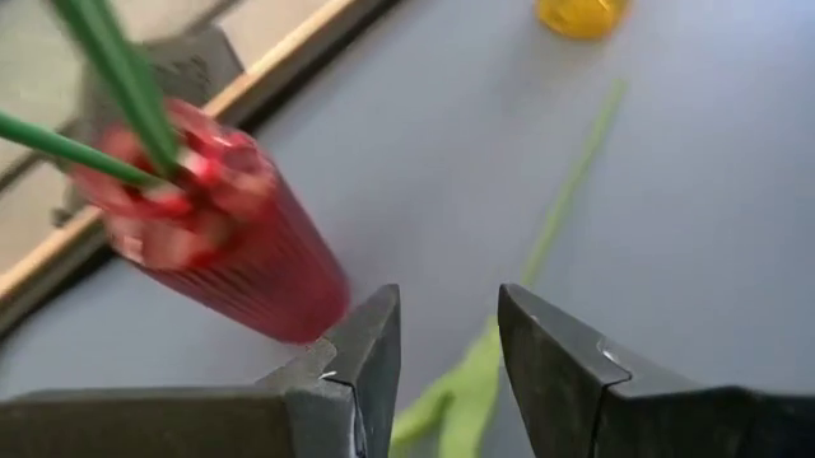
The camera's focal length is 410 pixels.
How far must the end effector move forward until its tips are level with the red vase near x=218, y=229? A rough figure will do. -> Roughly 1 cm.
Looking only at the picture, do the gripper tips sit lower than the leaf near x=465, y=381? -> No.
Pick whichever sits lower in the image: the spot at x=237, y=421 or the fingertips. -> In the image, the spot at x=237, y=421 appears lower than the fingertips.
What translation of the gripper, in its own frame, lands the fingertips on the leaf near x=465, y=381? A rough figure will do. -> That's 2 cm right, 8 cm down and 7 cm forward.
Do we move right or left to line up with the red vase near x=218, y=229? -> Left.
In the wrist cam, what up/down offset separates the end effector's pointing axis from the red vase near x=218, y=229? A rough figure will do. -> I'd say 2 cm up.
